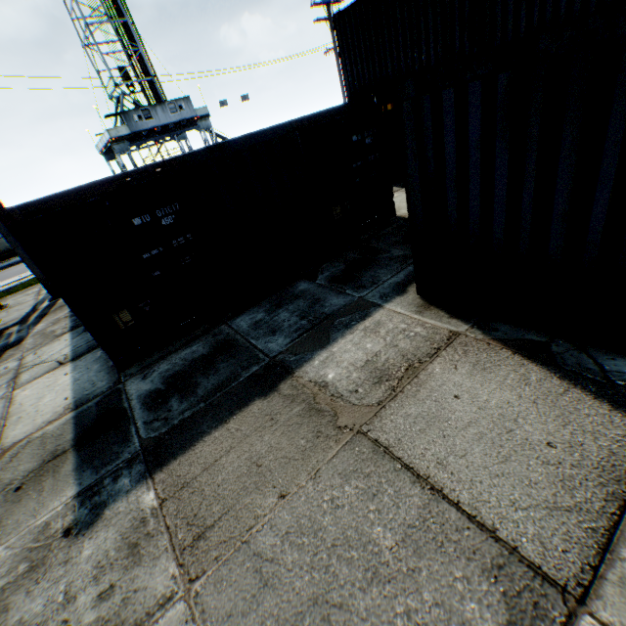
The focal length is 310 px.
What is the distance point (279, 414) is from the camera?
3.94 m

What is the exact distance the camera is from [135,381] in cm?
542

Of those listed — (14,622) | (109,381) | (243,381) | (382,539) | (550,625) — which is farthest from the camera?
(109,381)

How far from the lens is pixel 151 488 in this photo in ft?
11.6

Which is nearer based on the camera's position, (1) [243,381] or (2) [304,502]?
(2) [304,502]

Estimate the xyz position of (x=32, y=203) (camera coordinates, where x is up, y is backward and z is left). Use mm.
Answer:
(1572, -4512, 4039)

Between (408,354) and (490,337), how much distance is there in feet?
3.47

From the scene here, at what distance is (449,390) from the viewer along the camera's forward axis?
3.55 m

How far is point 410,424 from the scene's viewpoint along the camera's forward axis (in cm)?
333

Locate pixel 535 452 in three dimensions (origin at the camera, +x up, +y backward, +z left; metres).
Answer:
(-1.23, -2.77, -1.97)

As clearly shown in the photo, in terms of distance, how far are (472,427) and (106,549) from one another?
3.81 metres

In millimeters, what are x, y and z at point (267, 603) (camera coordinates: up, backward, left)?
(-2215, -2383, 346)

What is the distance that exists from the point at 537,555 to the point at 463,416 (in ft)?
4.00

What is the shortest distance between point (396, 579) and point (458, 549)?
20.2 inches

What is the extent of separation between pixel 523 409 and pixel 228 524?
3093 mm

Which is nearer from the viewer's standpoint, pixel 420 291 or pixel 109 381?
pixel 420 291

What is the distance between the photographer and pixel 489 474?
2.72 m

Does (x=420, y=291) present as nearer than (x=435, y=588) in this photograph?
No

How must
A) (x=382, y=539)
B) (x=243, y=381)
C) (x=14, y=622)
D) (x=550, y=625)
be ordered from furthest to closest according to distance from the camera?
1. (x=243, y=381)
2. (x=14, y=622)
3. (x=382, y=539)
4. (x=550, y=625)

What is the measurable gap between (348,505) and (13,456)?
510cm

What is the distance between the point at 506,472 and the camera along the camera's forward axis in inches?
106

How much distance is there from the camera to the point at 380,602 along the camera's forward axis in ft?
7.29

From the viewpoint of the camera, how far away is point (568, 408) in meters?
3.02
